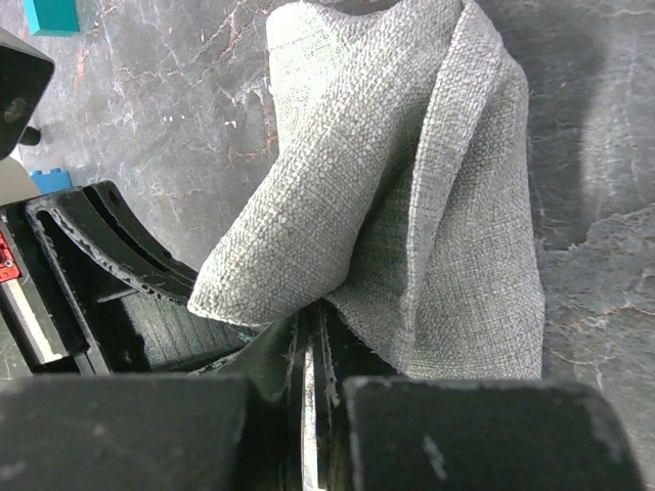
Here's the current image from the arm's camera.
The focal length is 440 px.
**Question:** Please determine whether the spot at pixel column 373, row 123 is closer to the camera than the spot at pixel column 94, row 281.
Options: No | Yes
**Answer:** Yes

**Question:** Please identify which of the spot at pixel column 384, row 233 and the spot at pixel column 19, row 160 is nearest the camera.
Options: the spot at pixel column 384, row 233 | the spot at pixel column 19, row 160
**Answer:** the spot at pixel column 384, row 233

**Question:** Give the depth of the napkin located at column 437, row 205 relative to the camera.
Options: 7 centimeters | 10 centimeters
**Answer:** 10 centimeters

**Question:** Not the pixel distance, the real one: how far is the spot at pixel column 94, row 281 from the napkin located at column 437, row 205?
Options: 12 centimeters | 5 centimeters | 7 centimeters
**Answer:** 12 centimeters

**Question:** How far does the spot at pixel column 403, row 320 lie from the point of view of this shot?
Options: 7 centimeters | 11 centimeters | 18 centimeters
**Answer:** 11 centimeters

**Question:** Please estimate how far the spot at pixel column 384, row 233 lies from the spot at pixel column 319, row 280. (Unit: centimeters) No need to be exact.
**Answer:** 2 centimeters.

**Question:** Estimate the true distance between the spot at pixel column 373, row 123 and the spot at pixel column 638, row 185.
Options: 6 centimeters | 4 centimeters
**Answer:** 6 centimeters

